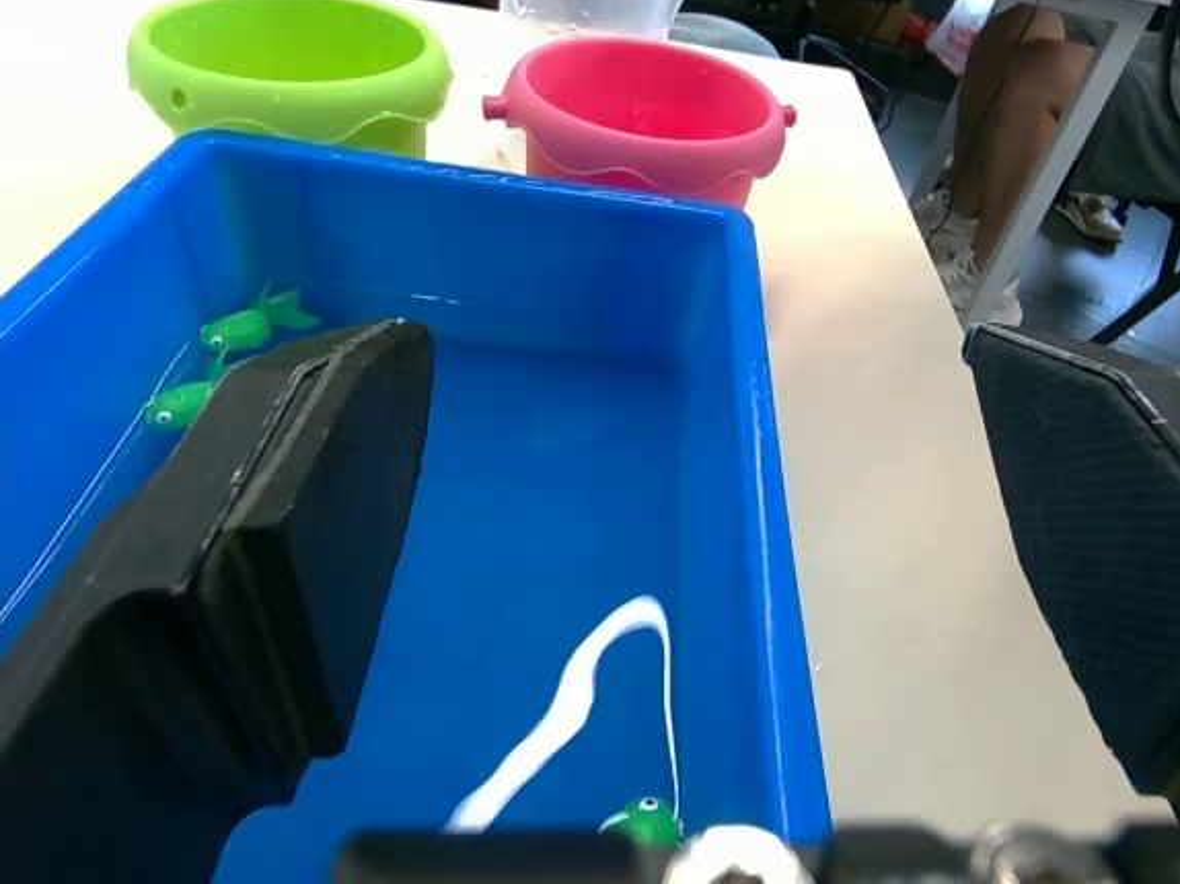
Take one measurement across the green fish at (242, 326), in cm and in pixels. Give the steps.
Actual size: about 3.9 cm
Edges: (201, 342), (299, 305)
Apparent size = sqrt((299 - 201)^2 + (342 - 305)^2) = 105 px
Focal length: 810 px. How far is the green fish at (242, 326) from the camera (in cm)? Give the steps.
Distance from the camera = focal length * actual size / apparent size = 810 * 3.9 / 105 = 30.1 cm
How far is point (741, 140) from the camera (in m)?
0.310
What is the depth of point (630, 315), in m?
0.302
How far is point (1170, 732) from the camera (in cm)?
6.5
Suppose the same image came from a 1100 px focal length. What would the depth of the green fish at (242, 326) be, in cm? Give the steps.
Distance from the camera = focal length * actual size / apparent size = 1100 * 3.9 / 105 = 40.9 cm
